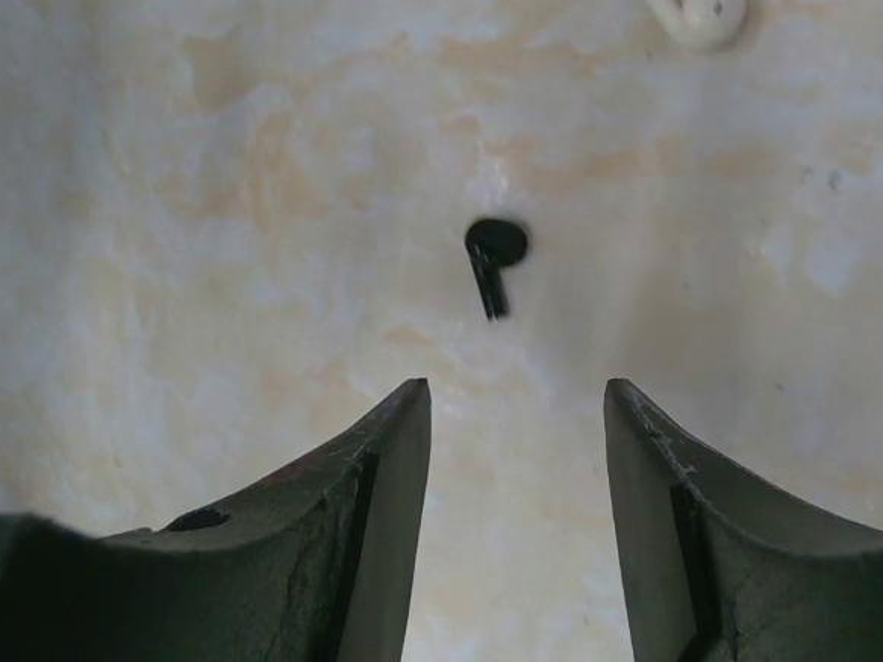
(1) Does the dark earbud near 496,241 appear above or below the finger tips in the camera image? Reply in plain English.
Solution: The dark earbud near 496,241 appears above the finger tips in the camera image.
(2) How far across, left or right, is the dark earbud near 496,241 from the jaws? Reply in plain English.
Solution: Close to 0.7 cm left.
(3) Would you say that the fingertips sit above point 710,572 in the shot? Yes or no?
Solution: Yes.
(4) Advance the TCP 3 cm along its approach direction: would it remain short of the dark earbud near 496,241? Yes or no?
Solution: Yes
